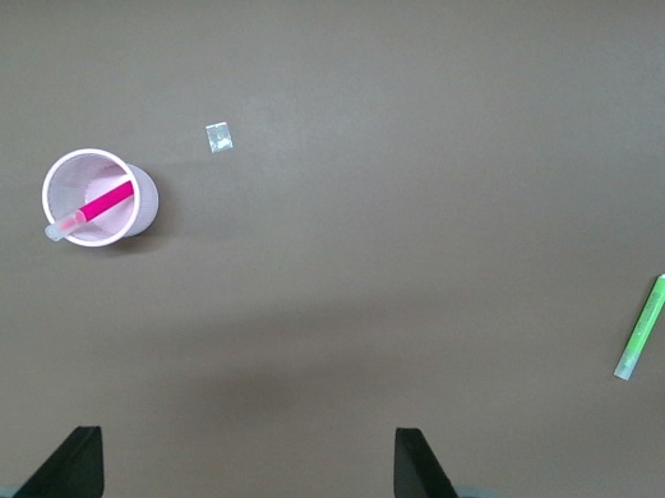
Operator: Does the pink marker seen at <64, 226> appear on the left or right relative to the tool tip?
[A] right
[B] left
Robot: B
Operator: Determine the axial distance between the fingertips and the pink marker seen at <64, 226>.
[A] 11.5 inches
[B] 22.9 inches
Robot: A
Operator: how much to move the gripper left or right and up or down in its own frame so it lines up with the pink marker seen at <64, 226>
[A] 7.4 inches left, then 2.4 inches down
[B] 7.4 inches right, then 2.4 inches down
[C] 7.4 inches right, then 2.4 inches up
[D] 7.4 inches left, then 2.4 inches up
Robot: D
